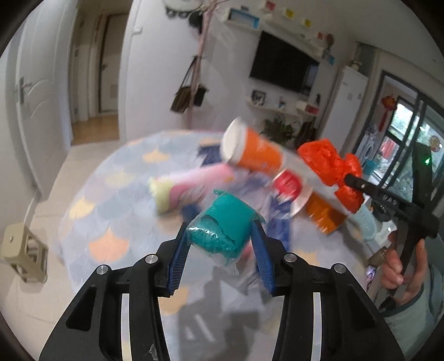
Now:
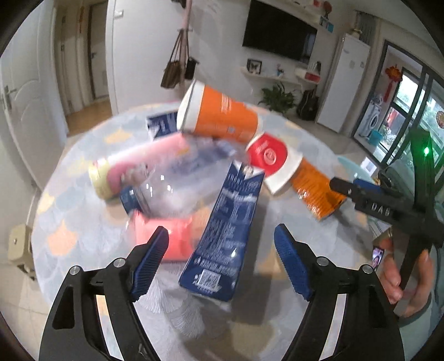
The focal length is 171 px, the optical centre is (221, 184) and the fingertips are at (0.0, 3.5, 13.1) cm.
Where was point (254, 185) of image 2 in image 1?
[286, 208]
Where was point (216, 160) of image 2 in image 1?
[256, 189]
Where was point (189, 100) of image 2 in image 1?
[238, 138]
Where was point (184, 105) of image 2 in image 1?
[230, 141]
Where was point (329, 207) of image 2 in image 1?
[333, 225]
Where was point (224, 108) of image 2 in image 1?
[260, 147]
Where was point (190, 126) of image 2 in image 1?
[236, 159]
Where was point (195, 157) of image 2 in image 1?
[242, 185]
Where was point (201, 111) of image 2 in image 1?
[246, 148]
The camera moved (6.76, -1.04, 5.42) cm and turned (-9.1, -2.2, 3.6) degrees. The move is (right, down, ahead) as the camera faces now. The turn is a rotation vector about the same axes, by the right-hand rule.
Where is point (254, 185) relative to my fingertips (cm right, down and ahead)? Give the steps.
In image 1: (286, 208)
Lens distortion: too large to triangulate
Depth ≈ 16.0 cm
Right of the camera = (x − centre x) × depth ÷ focal length = (254 − 221) × 16.0 ÷ 171 = 3.1 cm
Down from the camera = (y − centre y) × depth ÷ focal length = (185 − 184) × 16.0 ÷ 171 = 0.1 cm
From the fingertips = (right, down, depth) − fingertips = (3.1, 0.1, 16.0) − (0.0, 3.5, 13.1) = (3.1, -3.4, 2.9) cm
Would closing now pinch that exact spot? no
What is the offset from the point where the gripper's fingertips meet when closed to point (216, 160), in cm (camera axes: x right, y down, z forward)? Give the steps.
In image 1: (256, 189)
Lens distortion: small
Corrected for the turn = (256, 189) rotated by (9.1, 2.2, -3.6) degrees = (263, 159)
Parallax in x = 263 − 216 = 47 px
Pixels from centre = 263 − 221 = 42 px
Depth = (focal length × move right − pixels from centre × move ahead) ÷ parallax = (171 × 6.76 − 42 × 5.42) ÷ 47 = (1155.96 − 227.64) ÷ 47 = 928.32 ÷ 47 = 19.8 cm
Right of the camera = (x − centre x) × depth ÷ focal length = (216 − 221) × 19.8 ÷ 171 = -0.6 cm
Down from the camera = (y − centre y) × depth ÷ focal length = (160 − 184) × 19.8 ÷ 171 = -2.8 cm
From the fingertips = (right, down, depth) − fingertips = (-0.6, -2.8, 19.8) − (0.0, 3.5, 13.1) = (-0.6, -6.3, 6.7) cm
Would closing now pinch that exact spot? no
